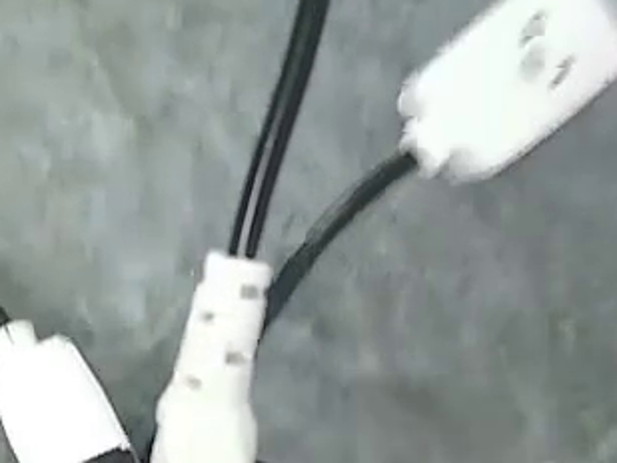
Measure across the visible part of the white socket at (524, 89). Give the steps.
Physical size ≈ 3.2 cm
Opposite edges: (469, 22), (556, 128)
Size in pixels = sqrt((556 - 469)^2 + (128 - 22)^2) = 137 px
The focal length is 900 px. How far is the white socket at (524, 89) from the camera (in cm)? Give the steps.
Distance from the camera = focal length * physical size / size in pixels = 900 * 3.2 / 137 = 21.0 cm
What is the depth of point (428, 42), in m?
0.225
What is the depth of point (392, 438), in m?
0.219
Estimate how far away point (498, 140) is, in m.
0.207
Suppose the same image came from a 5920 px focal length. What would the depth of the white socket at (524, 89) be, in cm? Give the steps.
Distance from the camera = focal length * physical size / size in pixels = 5920 * 3.2 / 137 = 138.3 cm
